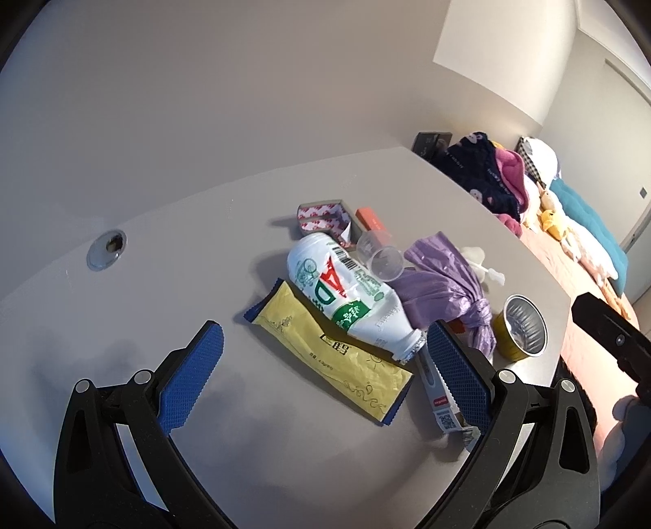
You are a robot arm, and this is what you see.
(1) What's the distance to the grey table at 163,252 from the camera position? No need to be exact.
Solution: 24 cm
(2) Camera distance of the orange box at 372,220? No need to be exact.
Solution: 29 cm
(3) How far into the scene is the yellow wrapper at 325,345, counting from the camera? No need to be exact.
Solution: 18 cm
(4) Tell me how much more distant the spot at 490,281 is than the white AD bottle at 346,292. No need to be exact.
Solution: 8 cm
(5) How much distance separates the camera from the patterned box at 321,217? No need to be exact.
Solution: 29 cm
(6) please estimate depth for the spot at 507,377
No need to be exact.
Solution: 6 cm
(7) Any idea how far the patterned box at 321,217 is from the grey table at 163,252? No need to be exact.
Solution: 19 cm
